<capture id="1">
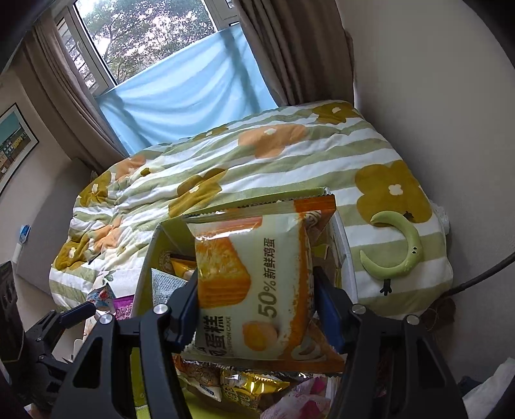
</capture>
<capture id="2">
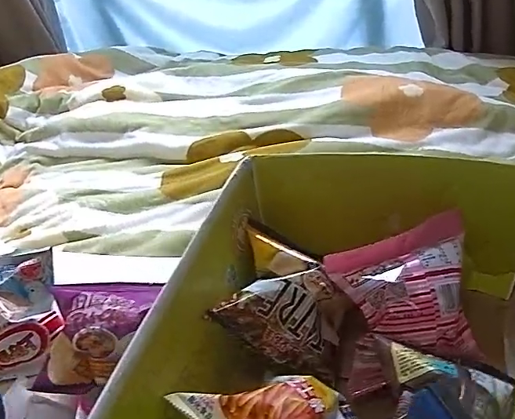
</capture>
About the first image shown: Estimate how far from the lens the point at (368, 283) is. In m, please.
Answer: around 0.386 m
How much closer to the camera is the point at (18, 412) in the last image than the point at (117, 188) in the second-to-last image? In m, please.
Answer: 0.655 m
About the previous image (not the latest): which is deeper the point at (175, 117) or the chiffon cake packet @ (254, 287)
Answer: the point at (175, 117)
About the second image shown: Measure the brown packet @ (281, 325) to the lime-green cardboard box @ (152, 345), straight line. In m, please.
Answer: around 0.098 m
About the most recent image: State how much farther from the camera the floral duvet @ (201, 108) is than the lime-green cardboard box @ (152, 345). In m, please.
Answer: around 0.772 m
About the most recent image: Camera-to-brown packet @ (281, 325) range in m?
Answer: around 0.332 m
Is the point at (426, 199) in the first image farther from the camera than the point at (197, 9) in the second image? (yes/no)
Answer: no
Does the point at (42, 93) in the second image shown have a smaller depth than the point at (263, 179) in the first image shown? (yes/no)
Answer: no
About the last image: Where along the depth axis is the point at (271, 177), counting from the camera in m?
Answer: around 0.392 m
